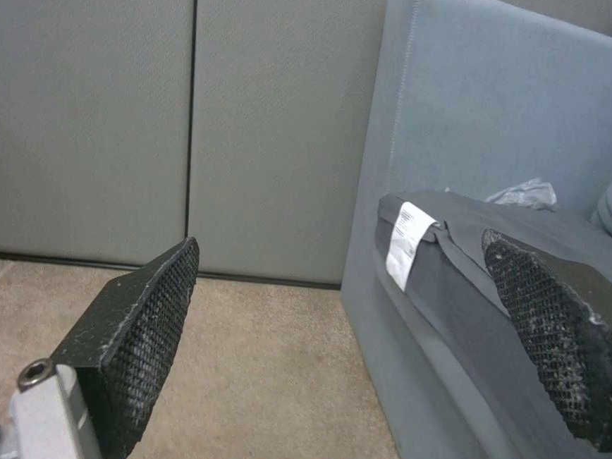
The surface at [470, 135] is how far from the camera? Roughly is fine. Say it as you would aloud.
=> sixty-eight centimetres
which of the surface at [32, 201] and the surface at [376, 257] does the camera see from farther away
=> the surface at [32, 201]
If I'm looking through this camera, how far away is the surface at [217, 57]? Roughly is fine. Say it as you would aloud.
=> seventy-two centimetres
